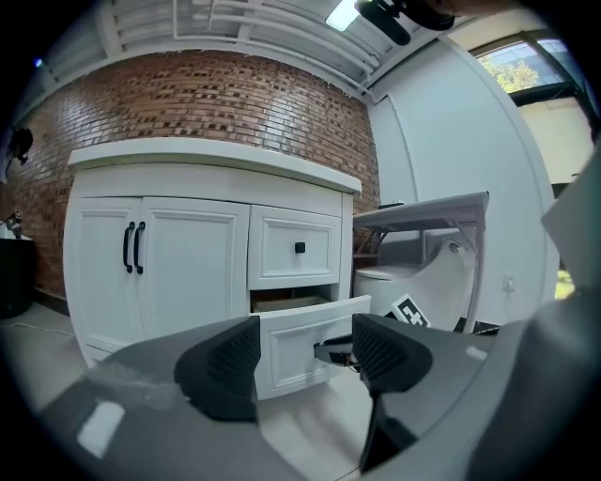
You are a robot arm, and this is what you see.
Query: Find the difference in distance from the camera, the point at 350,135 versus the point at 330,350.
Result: Approx. 83 cm.
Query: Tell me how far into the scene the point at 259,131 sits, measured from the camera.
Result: Approx. 75 cm.
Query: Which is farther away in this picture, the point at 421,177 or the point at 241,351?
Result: The point at 421,177.
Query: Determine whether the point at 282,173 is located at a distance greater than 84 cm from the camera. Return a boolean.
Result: False
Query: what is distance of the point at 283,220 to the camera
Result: Approx. 38 cm.
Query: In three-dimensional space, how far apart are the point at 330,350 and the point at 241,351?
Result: Approx. 21 cm.
